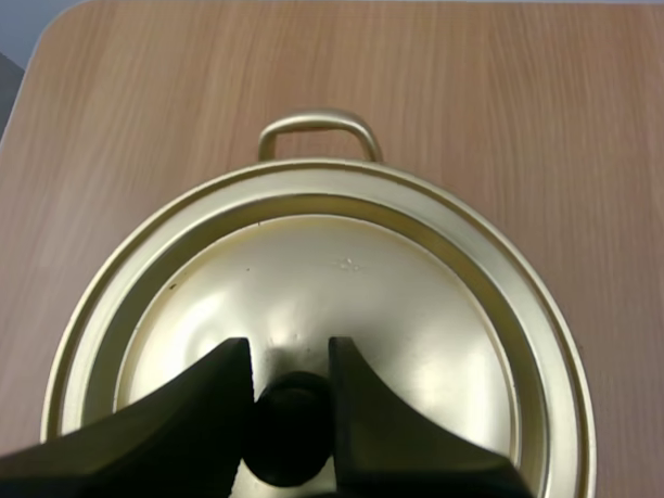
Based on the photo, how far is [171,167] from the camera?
0.27 metres

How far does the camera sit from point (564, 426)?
12.4cm

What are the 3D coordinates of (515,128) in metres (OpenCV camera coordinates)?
(0.110, -0.072, 0.251)

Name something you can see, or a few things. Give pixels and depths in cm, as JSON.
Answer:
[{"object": "lid", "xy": [350, 293], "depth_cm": 14.6}]

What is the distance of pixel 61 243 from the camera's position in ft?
0.89

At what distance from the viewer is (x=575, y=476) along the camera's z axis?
12.1 centimetres

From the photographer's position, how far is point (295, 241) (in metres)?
0.15

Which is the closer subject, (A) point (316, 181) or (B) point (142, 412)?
(B) point (142, 412)

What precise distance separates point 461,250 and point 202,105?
0.714 feet

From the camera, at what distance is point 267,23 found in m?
0.29

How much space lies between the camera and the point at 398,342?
0.14 m

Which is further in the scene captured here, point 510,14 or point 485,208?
point 510,14

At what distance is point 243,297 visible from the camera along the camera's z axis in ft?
0.49

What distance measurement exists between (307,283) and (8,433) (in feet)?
0.73

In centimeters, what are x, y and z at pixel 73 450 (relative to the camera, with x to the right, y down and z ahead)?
(-3.9, 3.0, 6.3)

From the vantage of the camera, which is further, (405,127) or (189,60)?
(189,60)

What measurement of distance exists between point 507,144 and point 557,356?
157 millimetres

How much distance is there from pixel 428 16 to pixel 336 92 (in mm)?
82
